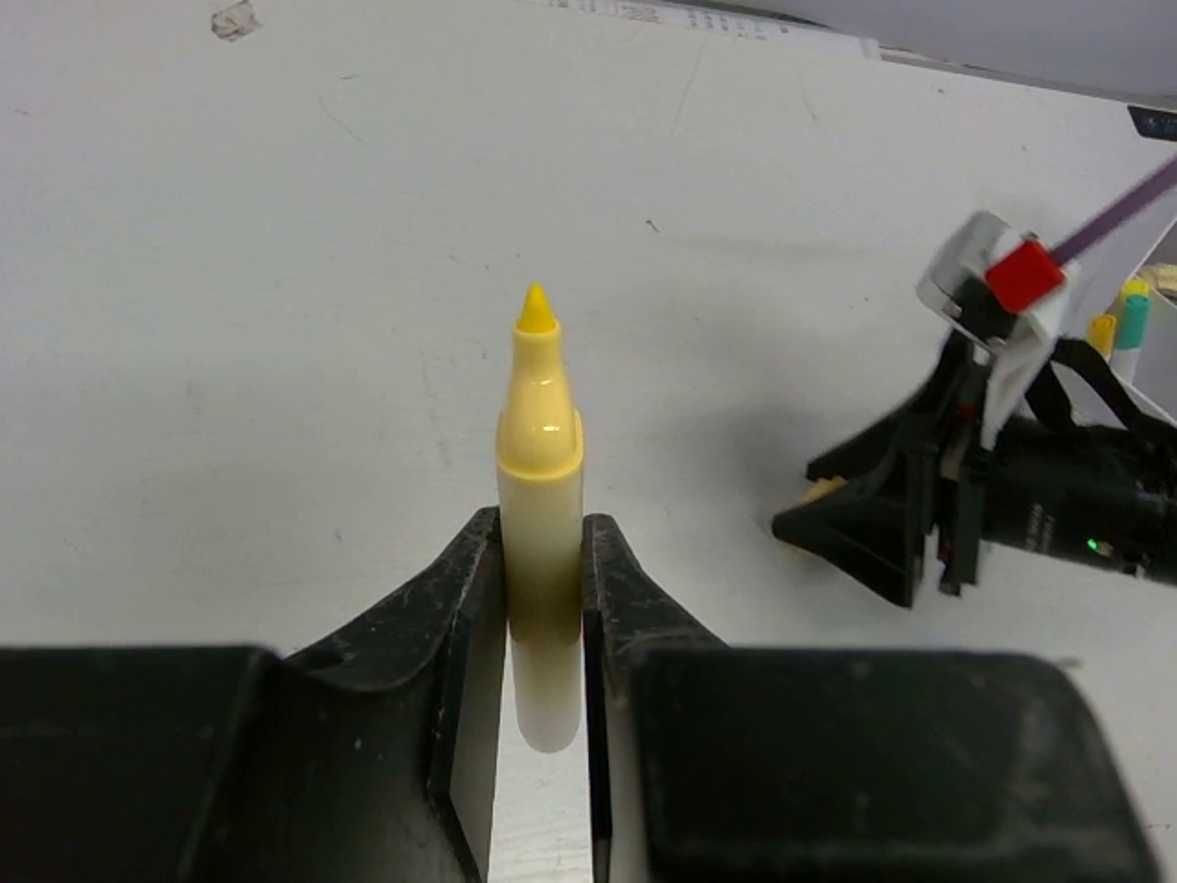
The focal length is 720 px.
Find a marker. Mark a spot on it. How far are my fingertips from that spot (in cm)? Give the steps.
Where the fingertips would meet: pixel (548, 529), depth ≈ 14.9 cm
Marker: pixel (541, 436), depth ≈ 10.9 cm
Ahead = object depth - fingertip depth = 10.9 - 14.9 = -4.0 cm
Right of the fingertips ≈ 0.0 cm
Down from the fingertips ≈ -1.8 cm
Distance = √(ahead² + right² + down²) = √((-4.0)² + 0.0² + (-1.8)²) = 4.4 cm
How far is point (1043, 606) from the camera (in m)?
0.429
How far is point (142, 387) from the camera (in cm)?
33.2
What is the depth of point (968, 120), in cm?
56.0
